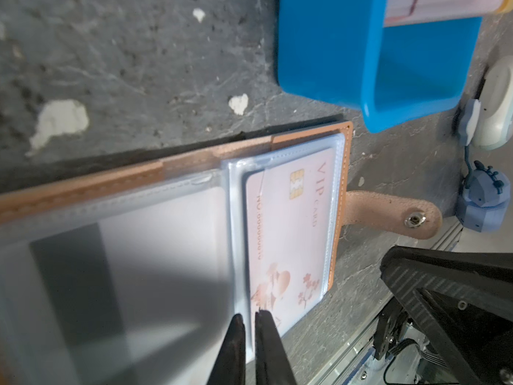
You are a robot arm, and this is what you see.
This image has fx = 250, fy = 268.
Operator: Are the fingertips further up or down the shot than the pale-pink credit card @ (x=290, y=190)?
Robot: down
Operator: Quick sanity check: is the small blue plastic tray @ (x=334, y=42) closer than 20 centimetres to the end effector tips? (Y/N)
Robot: Y
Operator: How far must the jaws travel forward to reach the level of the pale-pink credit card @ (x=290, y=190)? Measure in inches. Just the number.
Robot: 1.3
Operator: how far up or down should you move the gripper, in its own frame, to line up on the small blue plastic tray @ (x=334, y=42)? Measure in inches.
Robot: 3.6 up
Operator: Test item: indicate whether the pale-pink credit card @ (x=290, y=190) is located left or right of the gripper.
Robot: right
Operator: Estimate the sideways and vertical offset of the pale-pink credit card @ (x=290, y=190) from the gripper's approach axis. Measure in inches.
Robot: 0.7 right, then 1.6 up
